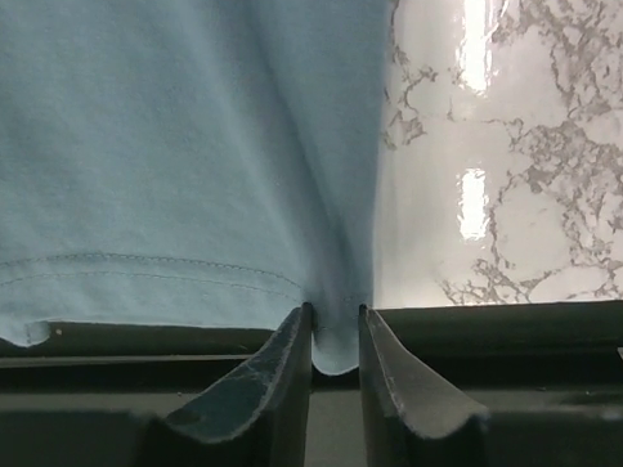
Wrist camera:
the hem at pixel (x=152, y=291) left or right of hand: Left.
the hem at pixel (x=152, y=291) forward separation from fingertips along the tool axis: 17 millimetres.
